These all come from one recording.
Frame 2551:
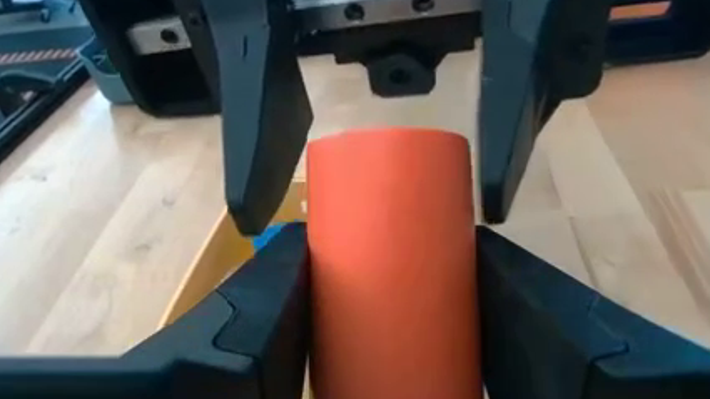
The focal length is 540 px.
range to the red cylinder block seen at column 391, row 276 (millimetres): 82
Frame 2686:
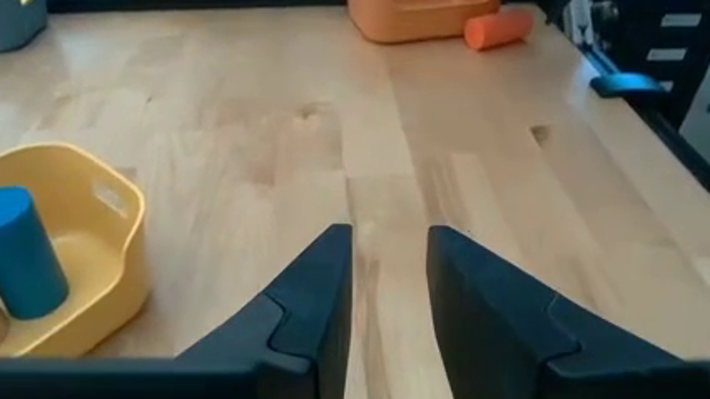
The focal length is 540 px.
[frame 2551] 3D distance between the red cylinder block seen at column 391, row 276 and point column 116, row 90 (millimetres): 550
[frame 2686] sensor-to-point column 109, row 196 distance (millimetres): 279
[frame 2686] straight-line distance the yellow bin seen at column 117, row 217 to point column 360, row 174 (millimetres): 153
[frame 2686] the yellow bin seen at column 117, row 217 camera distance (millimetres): 284
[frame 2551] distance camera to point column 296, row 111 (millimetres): 148
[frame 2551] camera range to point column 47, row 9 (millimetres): 3808
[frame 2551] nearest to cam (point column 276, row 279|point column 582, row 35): point column 276, row 279
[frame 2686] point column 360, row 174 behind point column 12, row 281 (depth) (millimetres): 113
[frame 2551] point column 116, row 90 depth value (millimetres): 552
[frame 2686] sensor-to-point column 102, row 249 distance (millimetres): 303
